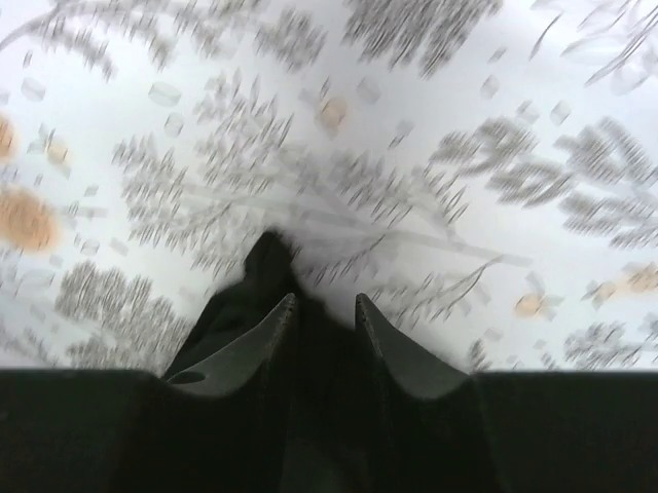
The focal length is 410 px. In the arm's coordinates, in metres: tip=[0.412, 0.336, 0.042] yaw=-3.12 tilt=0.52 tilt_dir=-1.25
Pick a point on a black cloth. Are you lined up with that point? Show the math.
Black cloth: at (259, 272)
Spot straight below the gripper: (335, 276)
Error right in the picture ≈ -0.030 m
Error up in the picture ≈ 0.005 m
Picture right, in the arm's axes = (cos(yaw), sin(yaw)) = (cos(-3.12), sin(-3.12)) = (-1.000, -0.022)
Picture up, in the arm's axes = (-sin(yaw), cos(yaw)) = (0.022, -1.000)
Move = error right × picture right + error up × picture up = -0.030 × (-1.000, -0.022) + 0.005 × (0.022, -1.000) = (0.030, -0.004) m
Goal = tip + move = (0.412, 0.336) + (0.030, -0.004) = (0.442, 0.332) m
Distance to move = √(0.030² + (-0.004)²) = 0.030 m
Lined up (within 0.02 m)? 0.030 ≥ 0.02, so no
